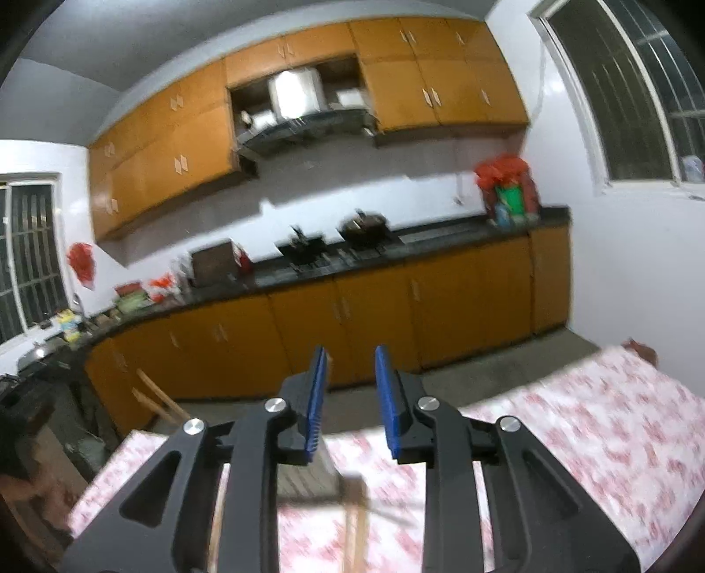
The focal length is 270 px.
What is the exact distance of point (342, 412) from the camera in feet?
4.58

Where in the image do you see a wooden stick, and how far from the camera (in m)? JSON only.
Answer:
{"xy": [353, 520], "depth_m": 0.257}

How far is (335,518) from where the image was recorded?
26.4cm

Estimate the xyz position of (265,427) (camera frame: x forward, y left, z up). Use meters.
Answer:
(0.067, 0.024, -0.040)

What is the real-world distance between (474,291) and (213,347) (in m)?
1.59

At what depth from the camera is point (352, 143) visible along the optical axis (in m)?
1.75

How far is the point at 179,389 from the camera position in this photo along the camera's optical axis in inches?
63.74

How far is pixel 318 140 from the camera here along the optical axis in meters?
1.68

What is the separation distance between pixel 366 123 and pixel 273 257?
1154 millimetres

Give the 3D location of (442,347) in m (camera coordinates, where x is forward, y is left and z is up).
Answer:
(1.492, -0.533, -0.348)

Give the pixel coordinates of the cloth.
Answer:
(595, 432)

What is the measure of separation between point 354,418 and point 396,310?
24.67 inches

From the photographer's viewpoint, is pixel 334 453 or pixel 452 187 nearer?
pixel 334 453

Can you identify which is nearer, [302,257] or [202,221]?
[302,257]

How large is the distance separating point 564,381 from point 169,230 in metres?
2.58

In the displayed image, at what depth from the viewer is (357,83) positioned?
161.8 centimetres

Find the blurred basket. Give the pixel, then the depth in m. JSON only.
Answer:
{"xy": [304, 478], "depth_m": 0.280}

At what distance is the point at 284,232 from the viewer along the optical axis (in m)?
1.90

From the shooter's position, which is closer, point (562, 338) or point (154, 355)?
point (562, 338)

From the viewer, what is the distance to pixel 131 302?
173.0cm
